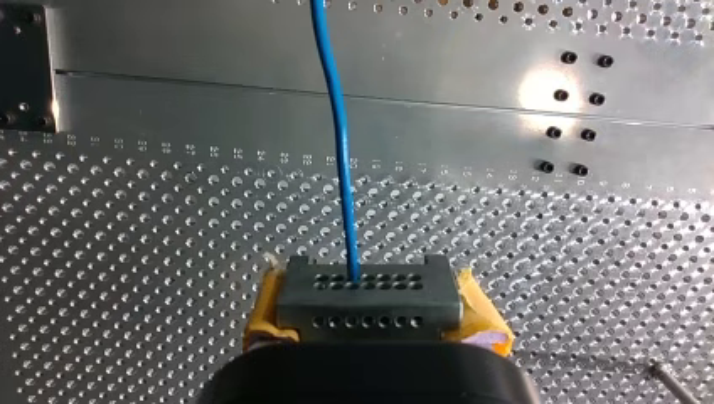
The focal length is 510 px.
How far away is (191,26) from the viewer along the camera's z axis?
1.333 feet

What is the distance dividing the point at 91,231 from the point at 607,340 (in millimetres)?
495

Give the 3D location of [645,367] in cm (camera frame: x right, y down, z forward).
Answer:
(28.4, 15.0, 50.6)

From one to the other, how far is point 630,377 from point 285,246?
36.7 centimetres

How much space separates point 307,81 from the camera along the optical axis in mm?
420

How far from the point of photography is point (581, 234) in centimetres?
46.2

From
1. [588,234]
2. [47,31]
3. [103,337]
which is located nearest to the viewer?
[47,31]

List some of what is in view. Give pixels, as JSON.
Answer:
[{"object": "cable", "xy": [337, 127]}]

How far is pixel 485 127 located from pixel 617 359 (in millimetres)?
271

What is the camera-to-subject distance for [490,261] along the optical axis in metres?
0.47

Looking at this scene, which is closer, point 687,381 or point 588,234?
point 588,234

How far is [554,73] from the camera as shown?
1.373 ft

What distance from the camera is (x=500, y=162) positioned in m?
0.44

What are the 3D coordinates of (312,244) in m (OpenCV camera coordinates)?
(-0.043, 0.026, 0.464)

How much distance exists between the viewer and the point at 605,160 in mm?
441

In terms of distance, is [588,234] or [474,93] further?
[588,234]

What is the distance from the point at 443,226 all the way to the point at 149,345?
1.004 feet

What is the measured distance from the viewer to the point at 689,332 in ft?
1.62
